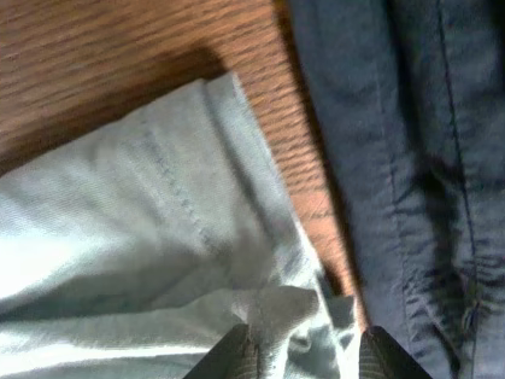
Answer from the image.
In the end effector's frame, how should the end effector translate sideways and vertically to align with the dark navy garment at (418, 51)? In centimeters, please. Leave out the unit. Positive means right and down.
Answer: (2.5, -6.6)
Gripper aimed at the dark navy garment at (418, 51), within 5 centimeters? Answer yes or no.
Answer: no
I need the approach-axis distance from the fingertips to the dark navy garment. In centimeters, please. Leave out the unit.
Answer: 1.9
